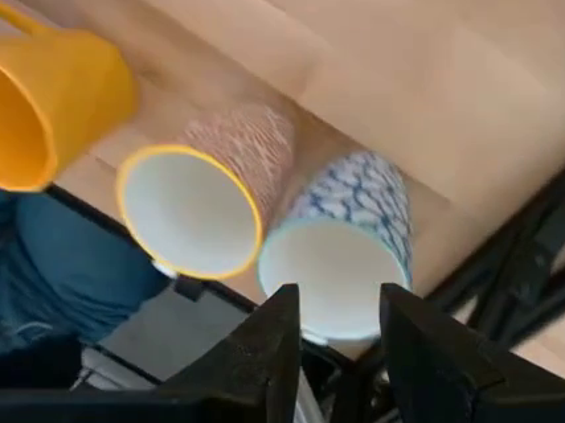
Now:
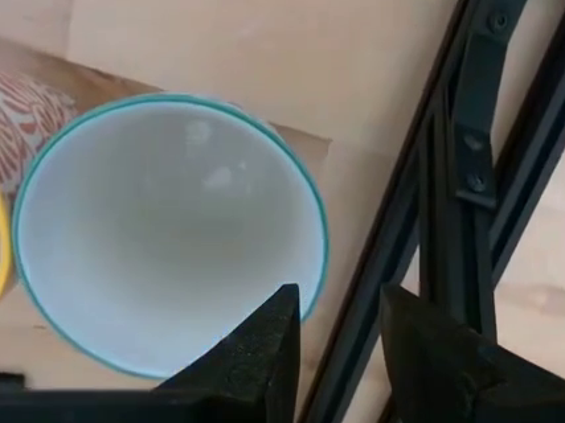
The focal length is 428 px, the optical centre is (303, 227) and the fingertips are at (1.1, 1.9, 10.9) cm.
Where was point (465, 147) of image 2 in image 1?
[532, 260]
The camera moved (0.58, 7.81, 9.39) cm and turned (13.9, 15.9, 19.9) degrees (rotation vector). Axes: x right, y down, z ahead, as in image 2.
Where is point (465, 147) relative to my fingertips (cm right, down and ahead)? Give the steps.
Match in image 1: (532, 260)
Lens distortion: small
With the camera's turn undone = (532, 260) rotated by (-13.9, -15.9, -19.9) degrees = (416, 302)
Shift in y = 302 - 147 = 155 px
Pixels from centre = 302 - 227 = 75 px
Depth = (focal length · move down - pixels from centre · move ahead) / shift = (428 · 7.81 - 75 · 9.39) / 155 = (3342.68 - 704.25) / 155 = 2638.43 / 155 = 17.0 cm
Right of the camera = (x - centre x) · depth / focal length = (465 - 303) · 17.0 / 428 = 6.4 cm
Down from the camera = (y - centre y) · depth / focal length = (147 - 227) · 17.0 / 428 = -3.2 cm
From the fingertips = (right, down, depth) - fingertips = (6.4, -3.2, 17.0) - (1.1, 1.9, 10.9) = (5.3, -5.1, 6.1) cm
Between the fingers? no
